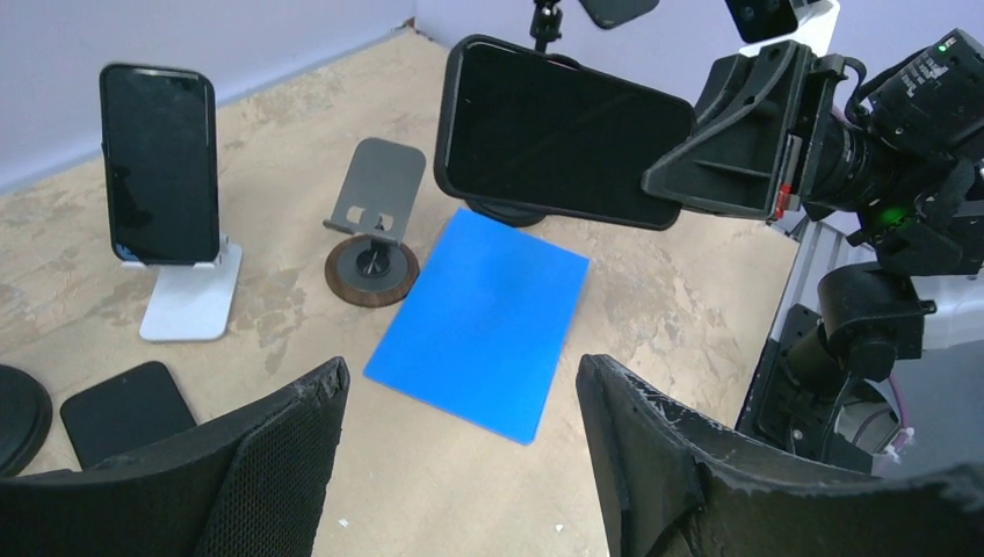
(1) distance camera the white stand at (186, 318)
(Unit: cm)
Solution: About 43.0 cm.
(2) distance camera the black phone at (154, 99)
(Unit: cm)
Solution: About 37.2 cm.
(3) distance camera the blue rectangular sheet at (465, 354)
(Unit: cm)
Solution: About 46.9 cm.
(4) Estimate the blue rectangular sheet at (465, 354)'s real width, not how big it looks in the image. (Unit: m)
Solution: About 0.160 m.
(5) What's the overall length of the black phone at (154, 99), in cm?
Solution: About 14.9 cm.
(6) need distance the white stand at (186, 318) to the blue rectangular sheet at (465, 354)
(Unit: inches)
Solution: About 9.7 in.
